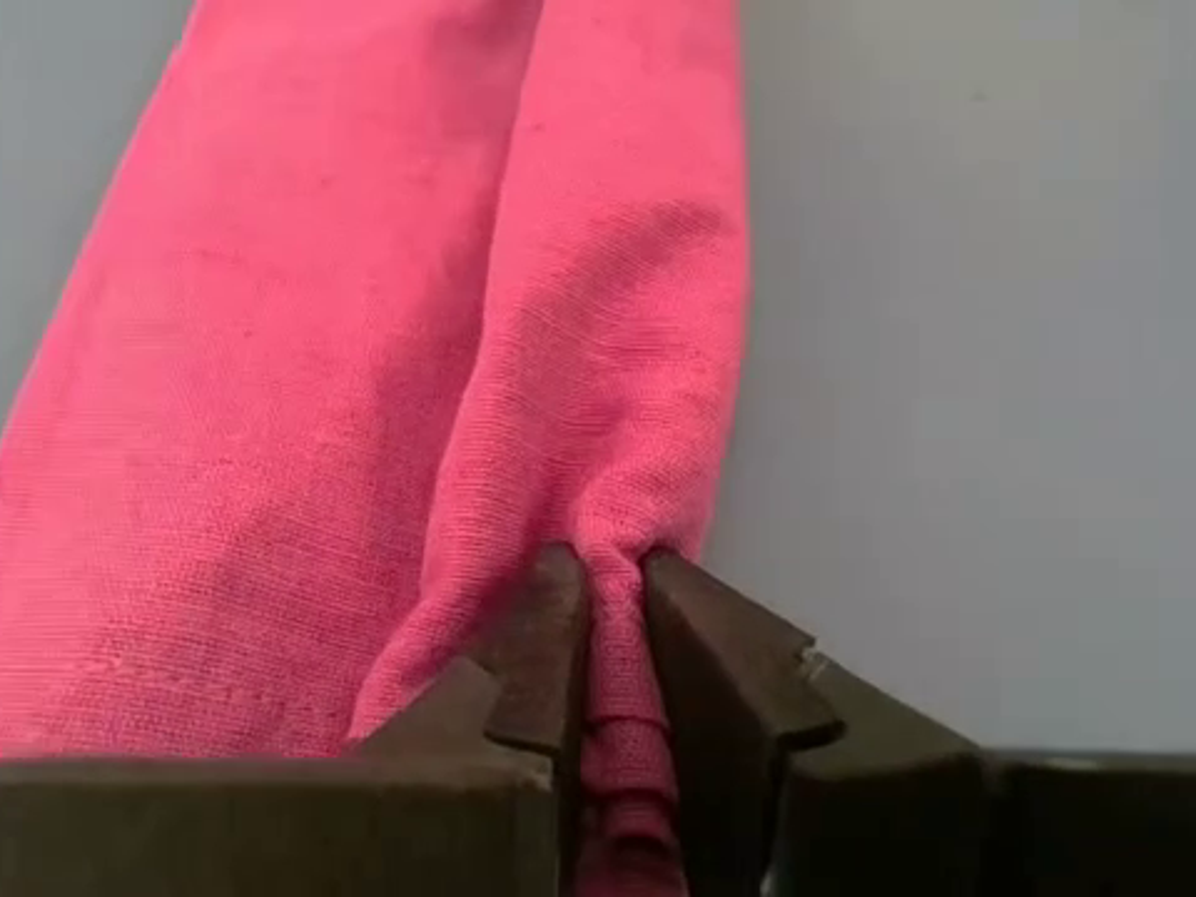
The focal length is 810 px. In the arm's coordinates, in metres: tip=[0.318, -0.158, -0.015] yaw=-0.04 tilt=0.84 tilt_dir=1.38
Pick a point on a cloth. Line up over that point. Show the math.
Cloth: pixel (379, 382)
Where the gripper would land: (590, 612)
Gap right in the picture ≈ -0.032 m
Gap up in the picture ≈ 0.036 m
Picture right, in the arm's axes = (cos(yaw), sin(yaw)) = (cos(-0.04), sin(-0.04)) = (0.999, -0.040)
Picture up, in the arm's axes = (-sin(yaw), cos(yaw)) = (0.040, 0.999)
Move = gap right * picture right + gap up * picture up = -0.032 * (0.999, -0.040) + 0.036 * (0.040, 0.999) = (-0.031, 0.037) m
Target = tip + move = (0.318, -0.158) + (-0.031, 0.037) = (0.287, -0.121) m
Length of the move = sqrt((-0.031)^2 + 0.037^2) = 0.048 m
Already lined up (within 0.02 m)? 0.048 >= 0.02, so no
